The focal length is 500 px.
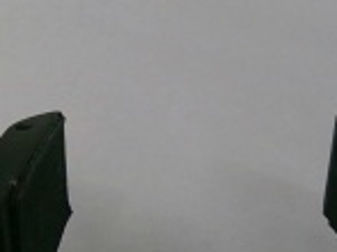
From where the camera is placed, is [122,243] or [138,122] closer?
[122,243]

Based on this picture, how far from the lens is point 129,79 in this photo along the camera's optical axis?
0.576ft

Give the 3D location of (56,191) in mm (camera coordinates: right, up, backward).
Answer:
(-21, -12, -93)

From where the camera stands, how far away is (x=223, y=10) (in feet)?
0.67

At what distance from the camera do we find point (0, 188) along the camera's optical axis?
70 millimetres

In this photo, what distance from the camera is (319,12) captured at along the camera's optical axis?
20.6 cm

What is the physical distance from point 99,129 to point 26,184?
8.5 centimetres

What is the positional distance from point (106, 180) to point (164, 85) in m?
0.04

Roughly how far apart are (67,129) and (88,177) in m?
0.02

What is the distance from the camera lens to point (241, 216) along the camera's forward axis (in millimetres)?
139

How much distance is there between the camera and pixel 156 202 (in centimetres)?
14.1

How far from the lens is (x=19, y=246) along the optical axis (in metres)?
0.07

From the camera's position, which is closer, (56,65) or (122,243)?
(122,243)

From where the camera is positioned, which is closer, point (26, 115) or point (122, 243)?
point (122, 243)

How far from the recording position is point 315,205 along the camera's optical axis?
0.465 feet

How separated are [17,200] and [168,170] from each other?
8.1 cm

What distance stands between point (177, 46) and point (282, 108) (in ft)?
0.15

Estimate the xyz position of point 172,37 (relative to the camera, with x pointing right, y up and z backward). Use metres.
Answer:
(0.002, 0.034, -0.192)

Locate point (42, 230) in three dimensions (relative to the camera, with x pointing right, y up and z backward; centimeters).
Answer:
(-2.1, -1.7, -8.3)

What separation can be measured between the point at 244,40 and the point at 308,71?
0.091 ft

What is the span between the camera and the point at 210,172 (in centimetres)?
14.9
